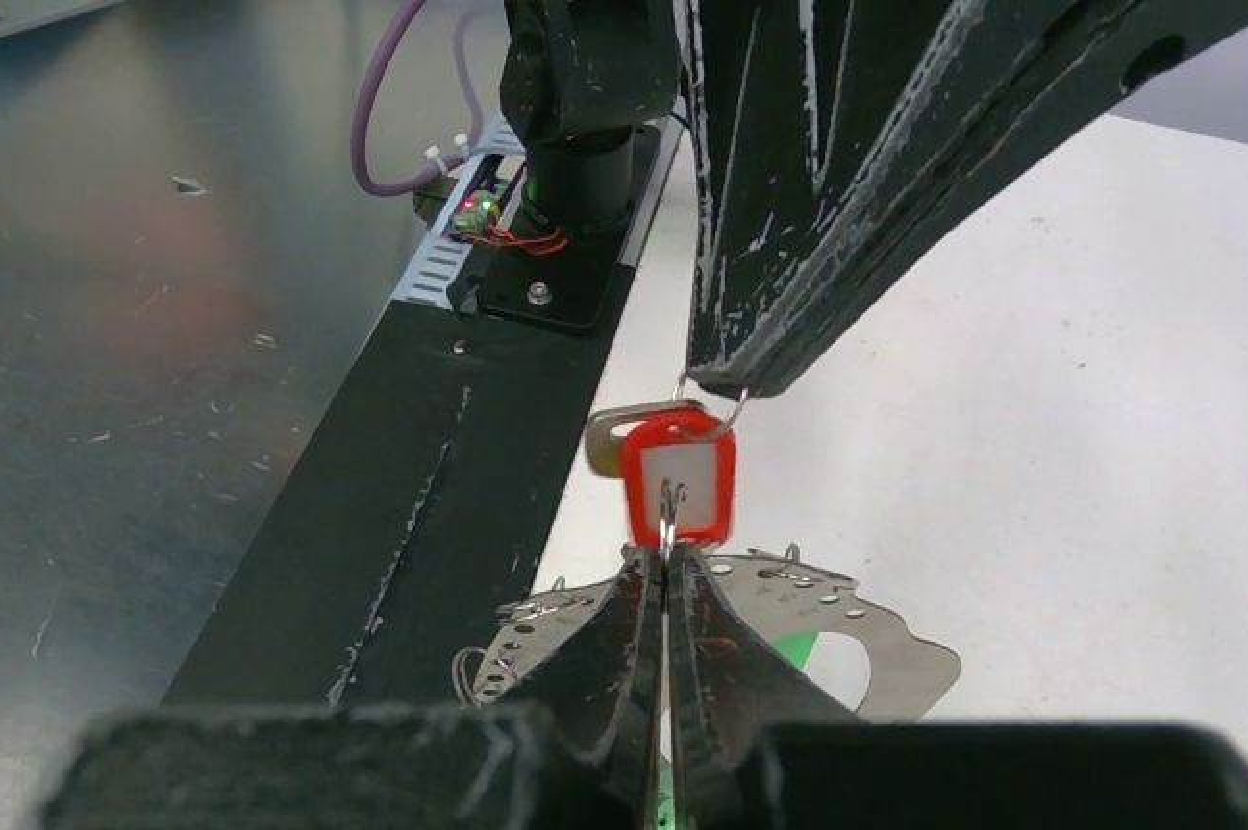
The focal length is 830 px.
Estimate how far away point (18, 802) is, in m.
0.301
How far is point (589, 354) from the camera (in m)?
0.454
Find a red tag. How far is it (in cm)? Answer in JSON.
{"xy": [670, 456], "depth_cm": 14.7}
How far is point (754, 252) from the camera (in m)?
0.133
